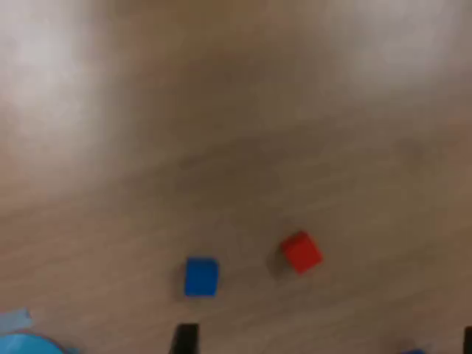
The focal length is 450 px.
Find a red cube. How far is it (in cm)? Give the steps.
Location: (300, 250)
Edge pixels: (291, 237), (311, 267)
Size in pixels = √((311 − 291)² + (267 − 237)²) = 36 px
True size ≈ 3.0 cm
Distance from the camera = focal length × true size / size in pixels = 450 × 3.0 / 36 = 37.5 cm
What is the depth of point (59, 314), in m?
0.38
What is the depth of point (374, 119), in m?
0.40
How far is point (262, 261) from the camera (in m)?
0.40
